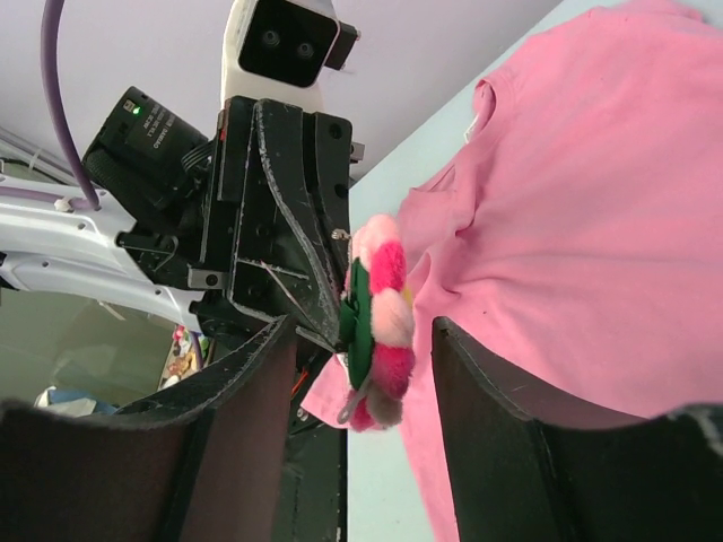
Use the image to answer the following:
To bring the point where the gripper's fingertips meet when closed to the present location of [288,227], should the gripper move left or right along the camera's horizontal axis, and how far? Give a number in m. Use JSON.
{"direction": "left", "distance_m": 0.036}

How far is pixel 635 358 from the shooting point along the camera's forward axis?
26.1cm

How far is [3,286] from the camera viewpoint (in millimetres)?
440

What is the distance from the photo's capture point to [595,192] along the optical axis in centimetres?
33.7

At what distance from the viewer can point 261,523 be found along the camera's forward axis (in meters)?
0.098

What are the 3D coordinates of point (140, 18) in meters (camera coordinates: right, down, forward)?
(-0.277, -0.313, 0.535)

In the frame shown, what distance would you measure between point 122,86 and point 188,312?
1.249 feet

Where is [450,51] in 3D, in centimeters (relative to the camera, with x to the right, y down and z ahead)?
(10.8, -28.9, 56.9)

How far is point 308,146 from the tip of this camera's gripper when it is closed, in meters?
0.114

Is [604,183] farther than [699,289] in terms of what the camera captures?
Yes

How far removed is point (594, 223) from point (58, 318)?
4.790 feet

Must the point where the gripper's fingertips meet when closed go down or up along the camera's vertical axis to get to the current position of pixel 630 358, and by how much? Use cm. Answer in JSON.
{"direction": "down", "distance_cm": 3.4}

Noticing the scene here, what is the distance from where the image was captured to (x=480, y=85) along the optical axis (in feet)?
1.703

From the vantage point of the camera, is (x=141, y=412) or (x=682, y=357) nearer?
(x=141, y=412)

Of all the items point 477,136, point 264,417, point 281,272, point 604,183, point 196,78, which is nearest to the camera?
point 264,417

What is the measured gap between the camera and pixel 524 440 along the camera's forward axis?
0.060m

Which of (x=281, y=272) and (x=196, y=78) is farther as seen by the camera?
(x=196, y=78)

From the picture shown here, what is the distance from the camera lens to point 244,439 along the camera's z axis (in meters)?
0.085

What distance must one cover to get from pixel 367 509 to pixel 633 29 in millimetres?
446

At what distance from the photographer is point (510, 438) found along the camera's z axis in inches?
2.65

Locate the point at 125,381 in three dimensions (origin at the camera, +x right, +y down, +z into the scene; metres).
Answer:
(-0.757, 0.338, 1.379)

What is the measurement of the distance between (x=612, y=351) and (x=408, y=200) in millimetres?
299

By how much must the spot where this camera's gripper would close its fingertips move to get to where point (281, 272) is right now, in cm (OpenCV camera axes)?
(-3.9, -1.7, 6.1)

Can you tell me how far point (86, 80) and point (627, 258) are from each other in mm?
681

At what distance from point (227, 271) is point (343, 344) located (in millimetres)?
109

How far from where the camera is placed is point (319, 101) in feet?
0.819

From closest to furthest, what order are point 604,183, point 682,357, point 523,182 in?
point 682,357 < point 604,183 < point 523,182
